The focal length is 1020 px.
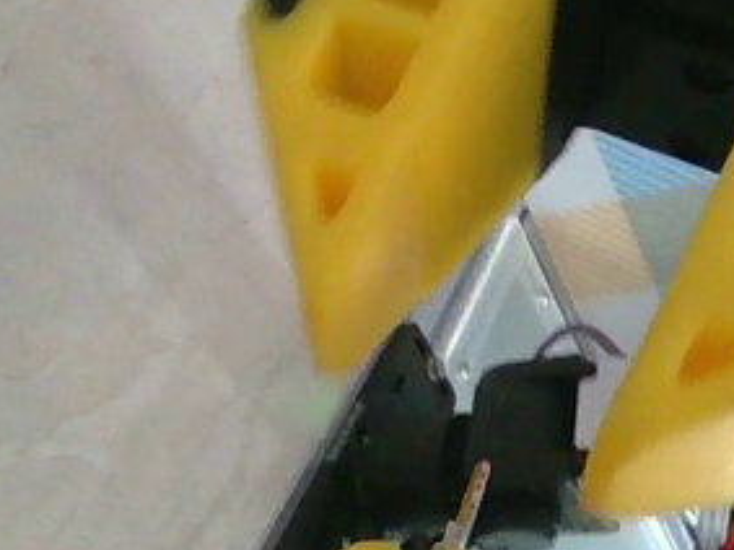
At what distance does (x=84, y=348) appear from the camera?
428 millimetres

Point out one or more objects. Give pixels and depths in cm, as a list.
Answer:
- key (470,507): 47.8 cm

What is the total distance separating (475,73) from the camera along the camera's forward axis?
111 millimetres

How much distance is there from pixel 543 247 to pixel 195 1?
40.4 centimetres

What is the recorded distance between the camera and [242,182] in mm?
528

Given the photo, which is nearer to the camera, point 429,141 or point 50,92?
point 429,141

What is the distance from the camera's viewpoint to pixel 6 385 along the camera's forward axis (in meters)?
0.395

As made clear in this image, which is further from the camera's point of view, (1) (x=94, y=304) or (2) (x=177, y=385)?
(2) (x=177, y=385)

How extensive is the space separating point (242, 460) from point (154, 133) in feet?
0.528

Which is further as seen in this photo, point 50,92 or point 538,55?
point 50,92

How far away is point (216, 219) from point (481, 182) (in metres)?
0.388

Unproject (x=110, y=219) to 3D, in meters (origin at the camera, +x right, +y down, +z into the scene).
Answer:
(-0.112, -0.025, 0.450)

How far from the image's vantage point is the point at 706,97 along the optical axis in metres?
0.150

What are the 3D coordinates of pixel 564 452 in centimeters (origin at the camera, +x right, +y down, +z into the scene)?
(9.1, 8.2, 47.1)

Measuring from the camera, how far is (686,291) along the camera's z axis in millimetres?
92

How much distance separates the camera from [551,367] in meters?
0.502

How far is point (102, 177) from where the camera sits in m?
0.450

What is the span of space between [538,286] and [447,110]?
0.716 m
